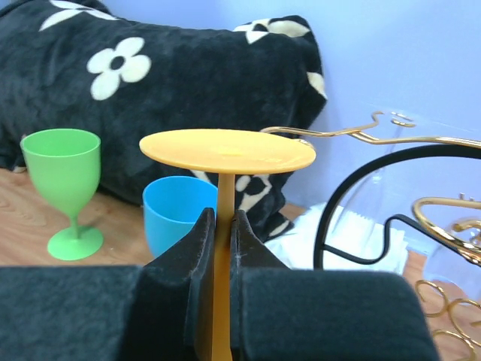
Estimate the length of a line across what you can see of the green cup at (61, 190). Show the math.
Actual size ≈ 18.2 cm
Edge pixels: (60, 128), (63, 259)
Size in pixels = √((63 − 60)² + (259 − 128)²) = 131 px
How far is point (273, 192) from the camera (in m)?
0.48
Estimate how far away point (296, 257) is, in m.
0.45
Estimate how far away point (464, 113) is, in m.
0.48
